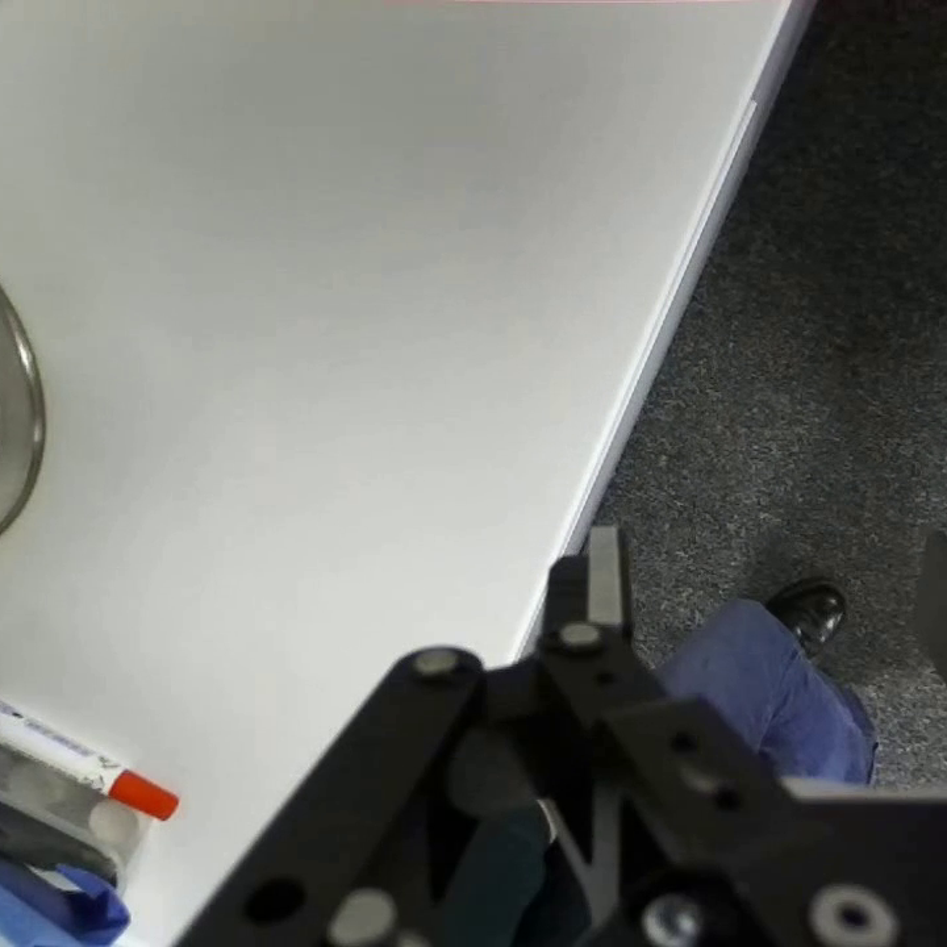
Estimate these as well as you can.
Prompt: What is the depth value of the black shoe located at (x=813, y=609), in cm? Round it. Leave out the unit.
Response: 144

